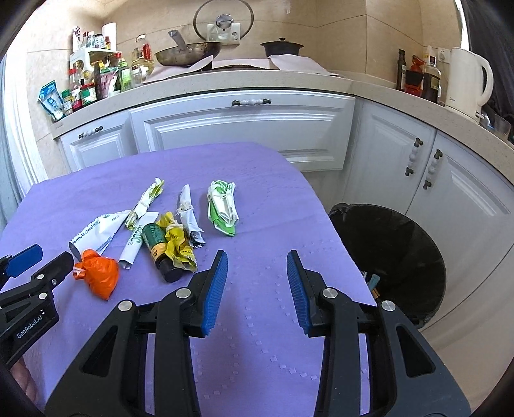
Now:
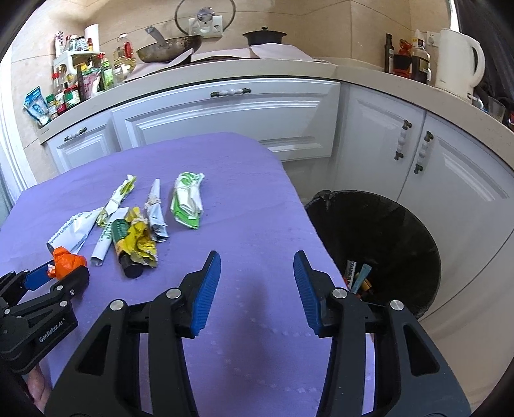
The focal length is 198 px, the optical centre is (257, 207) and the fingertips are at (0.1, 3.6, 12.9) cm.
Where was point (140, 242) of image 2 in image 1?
[179, 247]
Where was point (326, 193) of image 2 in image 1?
[343, 206]
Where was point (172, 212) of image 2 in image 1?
[210, 219]
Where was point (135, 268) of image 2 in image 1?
[175, 272]
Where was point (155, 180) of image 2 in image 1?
[184, 186]
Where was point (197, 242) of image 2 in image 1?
[235, 249]
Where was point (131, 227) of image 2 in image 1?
[168, 232]
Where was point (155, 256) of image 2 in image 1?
[195, 261]
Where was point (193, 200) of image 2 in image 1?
[231, 209]
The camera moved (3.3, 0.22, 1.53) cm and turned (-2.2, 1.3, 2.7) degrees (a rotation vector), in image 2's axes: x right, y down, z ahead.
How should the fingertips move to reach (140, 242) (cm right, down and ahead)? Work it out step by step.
In image 1: (179, 247)
Lens distortion: too large to triangulate
Depth ≈ 15.9 cm
Right of the camera ≈ -10.9 cm
Down from the camera ≈ 3.3 cm
Offset = (right, down, depth) - fingertips = (-10.9, 3.3, 15.9) - (0.1, 3.6, 12.9) = (-11.0, -0.3, 3.0) cm
Is that point where the fingertips would close? no
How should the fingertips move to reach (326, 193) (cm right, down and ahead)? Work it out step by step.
In image 1: (343, 206)
Lens distortion: too large to triangulate
Depth ≈ 35.2 cm
Right of the camera ≈ 12.7 cm
Down from the camera ≈ -2.5 cm
Offset = (right, down, depth) - fingertips = (12.7, -2.5, 35.2) - (0.1, 3.6, 12.9) = (12.6, -6.1, 22.3) cm
Is that point where the fingertips would close? no
